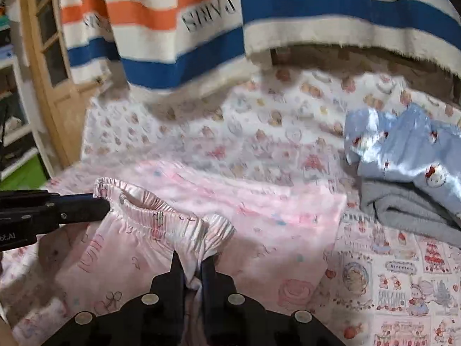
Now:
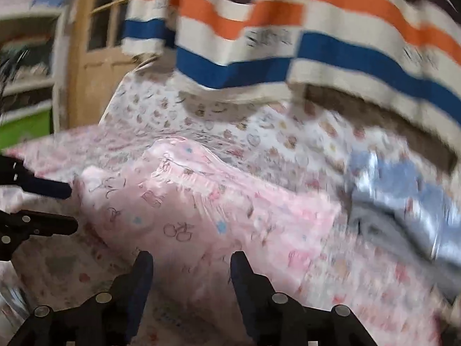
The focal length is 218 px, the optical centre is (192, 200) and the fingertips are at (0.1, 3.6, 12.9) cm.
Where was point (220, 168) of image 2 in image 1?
[196, 185]
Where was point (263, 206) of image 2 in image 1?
[250, 223]
